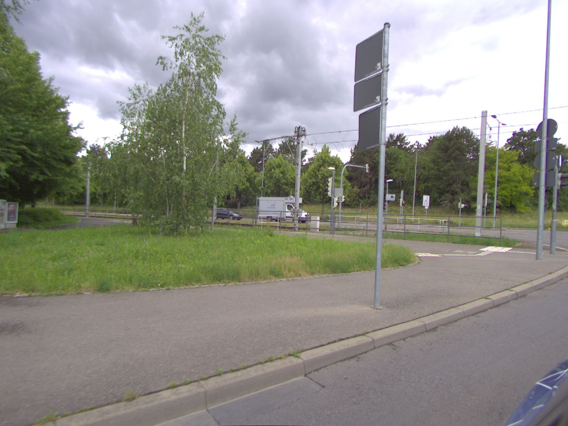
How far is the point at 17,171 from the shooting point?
1783 cm

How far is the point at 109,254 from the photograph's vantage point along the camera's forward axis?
752cm

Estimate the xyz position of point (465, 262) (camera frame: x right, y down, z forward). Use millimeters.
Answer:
(5066, 1331, 10162)

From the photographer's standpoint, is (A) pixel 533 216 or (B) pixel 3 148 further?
(A) pixel 533 216

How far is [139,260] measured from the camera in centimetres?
742

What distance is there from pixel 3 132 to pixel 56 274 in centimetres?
1443

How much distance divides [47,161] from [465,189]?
67587 millimetres

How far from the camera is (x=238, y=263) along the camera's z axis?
749cm

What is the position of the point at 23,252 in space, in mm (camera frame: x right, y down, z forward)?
(-5580, 813, 7249)

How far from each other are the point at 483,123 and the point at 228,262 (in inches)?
774

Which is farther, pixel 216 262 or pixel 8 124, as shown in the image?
pixel 8 124

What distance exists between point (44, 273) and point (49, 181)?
18.3 meters

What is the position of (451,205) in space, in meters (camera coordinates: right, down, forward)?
(30.52, -1.44, 66.18)

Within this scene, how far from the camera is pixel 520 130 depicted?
7534cm

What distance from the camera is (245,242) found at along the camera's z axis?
34.7 feet

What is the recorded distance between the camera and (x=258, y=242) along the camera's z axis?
1089 centimetres

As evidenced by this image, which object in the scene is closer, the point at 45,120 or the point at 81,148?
the point at 45,120

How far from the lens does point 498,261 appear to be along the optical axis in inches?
401

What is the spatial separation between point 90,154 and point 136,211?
6708 mm

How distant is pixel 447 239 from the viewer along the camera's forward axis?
18020 mm

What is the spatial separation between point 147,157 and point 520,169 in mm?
69864

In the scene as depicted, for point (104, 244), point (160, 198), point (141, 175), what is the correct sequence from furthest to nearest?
1. point (160, 198)
2. point (141, 175)
3. point (104, 244)

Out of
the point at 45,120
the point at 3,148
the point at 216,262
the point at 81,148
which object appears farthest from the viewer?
the point at 81,148
